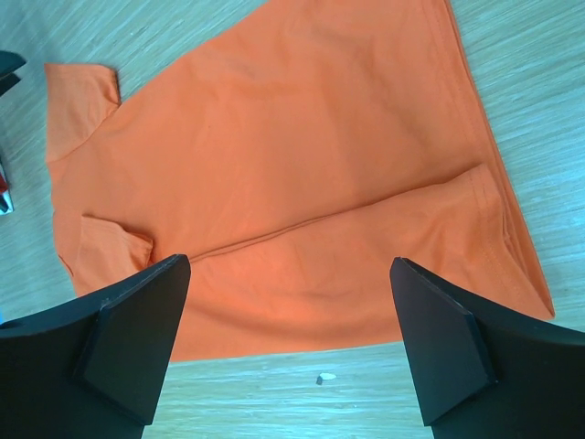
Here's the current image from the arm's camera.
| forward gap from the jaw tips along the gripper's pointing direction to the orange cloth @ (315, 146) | 168 mm. |
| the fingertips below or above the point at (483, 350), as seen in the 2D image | Above. |
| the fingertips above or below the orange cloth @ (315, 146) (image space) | Below. |
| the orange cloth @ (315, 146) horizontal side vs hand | Right. |
